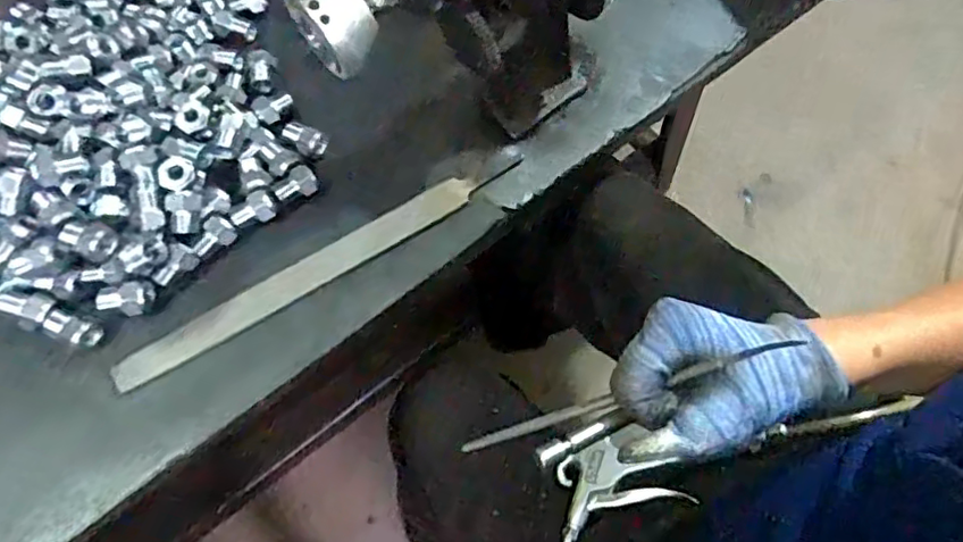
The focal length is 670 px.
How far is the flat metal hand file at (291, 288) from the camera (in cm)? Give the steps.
Edge pixels: (112, 384), (519, 158)
Physical span: about 32.9 cm
Span in the image = sqrt((519 - 112)^2 + (384 - 158)^2) = 466 px
Distance from the camera = focal length * physical span / span in the image = 670 * 32.9 / 466 = 47.3 cm
